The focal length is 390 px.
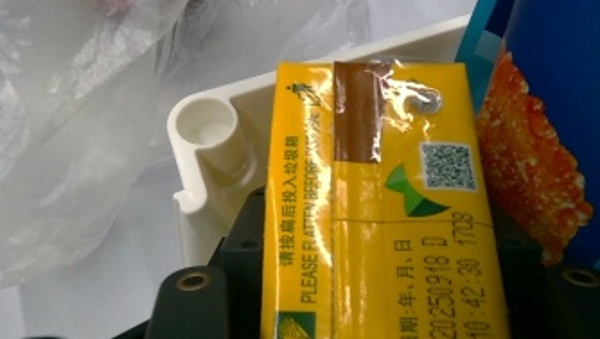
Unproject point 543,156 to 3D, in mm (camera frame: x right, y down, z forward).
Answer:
(51, -3, 79)

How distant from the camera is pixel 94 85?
110 mm

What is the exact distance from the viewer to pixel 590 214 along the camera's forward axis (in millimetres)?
70

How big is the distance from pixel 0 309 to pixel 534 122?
0.674ft

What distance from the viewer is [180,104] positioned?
11.3 cm

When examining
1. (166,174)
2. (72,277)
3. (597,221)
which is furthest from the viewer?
(166,174)

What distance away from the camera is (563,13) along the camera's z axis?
0.07 metres

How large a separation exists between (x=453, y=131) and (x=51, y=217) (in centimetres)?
11.6

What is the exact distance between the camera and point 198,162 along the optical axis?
106 mm

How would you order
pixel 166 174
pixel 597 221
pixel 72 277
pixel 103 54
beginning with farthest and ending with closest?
1. pixel 166 174
2. pixel 72 277
3. pixel 103 54
4. pixel 597 221

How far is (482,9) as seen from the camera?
11.3 cm

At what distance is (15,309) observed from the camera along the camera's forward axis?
0.17 metres

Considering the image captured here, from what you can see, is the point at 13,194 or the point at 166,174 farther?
the point at 166,174

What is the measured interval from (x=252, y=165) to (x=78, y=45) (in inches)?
2.14

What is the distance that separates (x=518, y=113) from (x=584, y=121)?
0.02m

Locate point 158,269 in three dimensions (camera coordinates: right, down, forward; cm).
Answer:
(-6.1, 4.4, 17.4)

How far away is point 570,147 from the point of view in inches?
2.84

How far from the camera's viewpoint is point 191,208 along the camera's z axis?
9.8 cm

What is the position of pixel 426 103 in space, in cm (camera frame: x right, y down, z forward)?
(2.2, -1.1, 6.6)

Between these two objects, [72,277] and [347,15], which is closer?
[72,277]

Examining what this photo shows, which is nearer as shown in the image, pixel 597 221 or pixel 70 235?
pixel 597 221

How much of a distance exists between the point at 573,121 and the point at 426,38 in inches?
2.50
